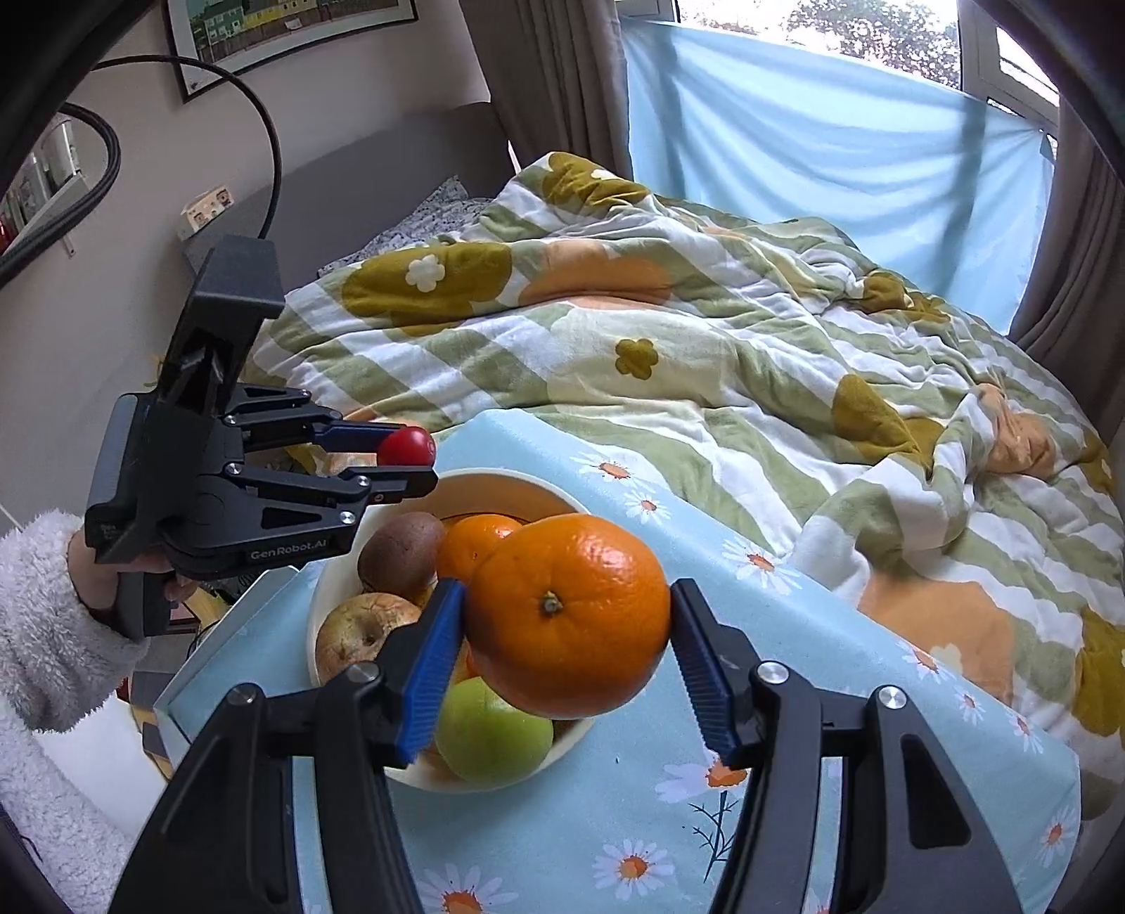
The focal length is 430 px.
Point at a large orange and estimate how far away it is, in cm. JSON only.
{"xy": [568, 607], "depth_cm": 10.2}
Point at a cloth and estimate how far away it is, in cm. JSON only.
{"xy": [826, 408], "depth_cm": 51.3}
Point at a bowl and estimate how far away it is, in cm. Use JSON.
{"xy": [521, 496], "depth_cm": 27.5}
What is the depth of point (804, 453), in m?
0.511
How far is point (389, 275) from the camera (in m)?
0.722
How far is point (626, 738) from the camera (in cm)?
20.6
